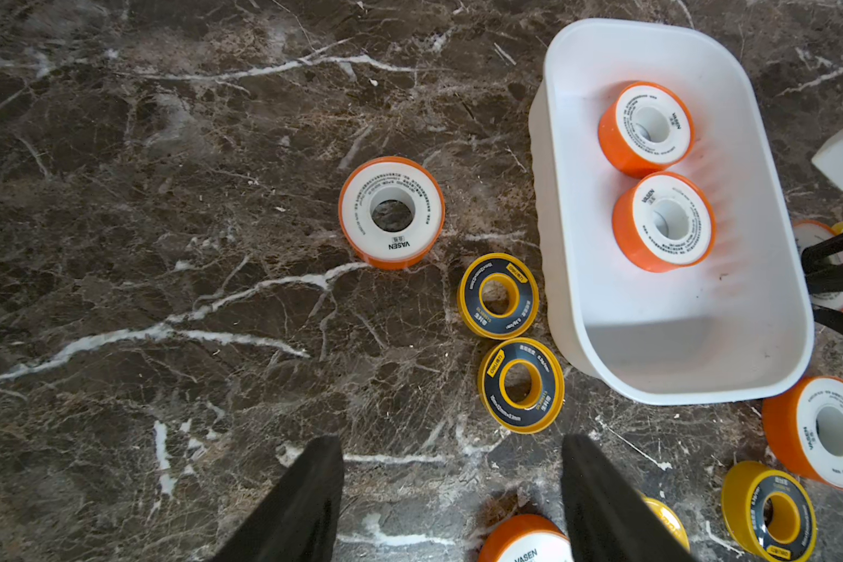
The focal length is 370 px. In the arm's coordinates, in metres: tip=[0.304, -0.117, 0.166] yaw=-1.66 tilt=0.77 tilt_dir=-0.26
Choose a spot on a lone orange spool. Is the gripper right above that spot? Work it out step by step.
Lone orange spool: at (392, 211)
Where the gripper would land: (411, 396)
Error right in the picture ≈ -0.017 m
Error up in the picture ≈ 0.121 m
Picture right, in the arm's axes = (cos(yaw), sin(yaw)) = (cos(-1.66), sin(-1.66)) = (-0.089, -0.996)
Picture up, in the arm's axes = (-sin(yaw), cos(yaw)) = (0.996, -0.089)
Move = error right * picture right + error up * picture up = -0.017 * (-0.089, -0.996) + 0.121 * (0.996, -0.089) = (0.122, 0.006) m
Target = tip + move = (0.304, -0.117) + (0.122, 0.006) = (0.426, -0.111) m
Distance to move = sqrt(0.122^2 + 0.006^2) = 0.122 m
Lined up (within 0.02 m)? 0.122 >= 0.02, so no
